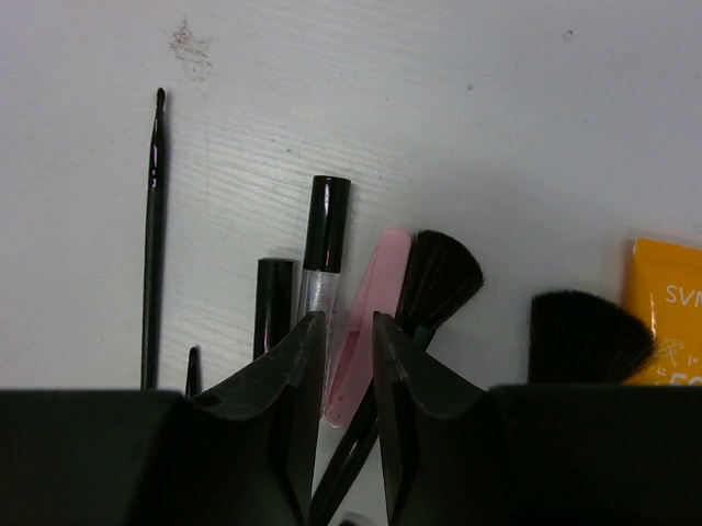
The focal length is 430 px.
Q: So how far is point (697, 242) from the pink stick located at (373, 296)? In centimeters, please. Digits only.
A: 11.9
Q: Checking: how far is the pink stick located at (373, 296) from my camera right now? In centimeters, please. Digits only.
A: 16.2
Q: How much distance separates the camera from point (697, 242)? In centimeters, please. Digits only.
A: 15.5
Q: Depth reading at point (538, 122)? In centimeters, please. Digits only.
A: 15.6
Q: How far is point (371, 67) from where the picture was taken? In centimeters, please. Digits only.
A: 15.9
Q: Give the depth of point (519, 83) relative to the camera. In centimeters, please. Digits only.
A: 15.5
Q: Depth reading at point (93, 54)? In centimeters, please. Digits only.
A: 16.5
